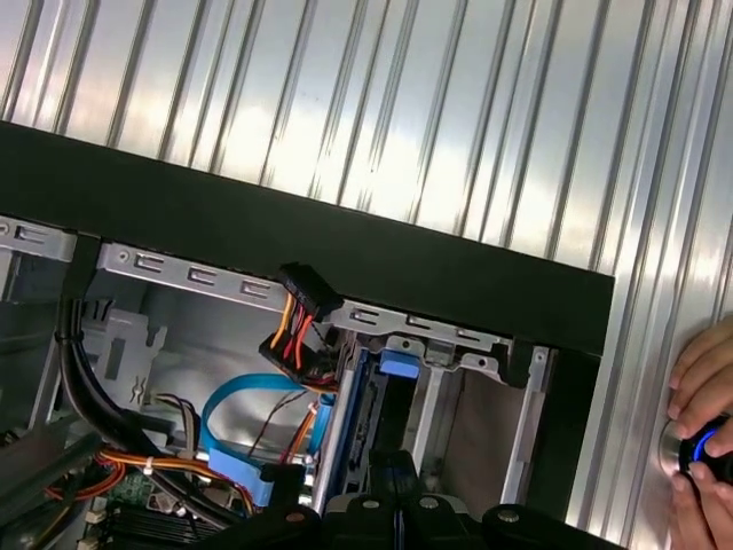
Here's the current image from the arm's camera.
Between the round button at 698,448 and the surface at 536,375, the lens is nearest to the surface at 536,375.
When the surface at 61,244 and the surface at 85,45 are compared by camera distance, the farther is the surface at 85,45.
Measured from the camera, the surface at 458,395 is 36cm away.
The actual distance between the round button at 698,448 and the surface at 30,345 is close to 49cm.
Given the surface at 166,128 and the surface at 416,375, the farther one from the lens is the surface at 166,128.
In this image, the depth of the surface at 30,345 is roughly 29cm.
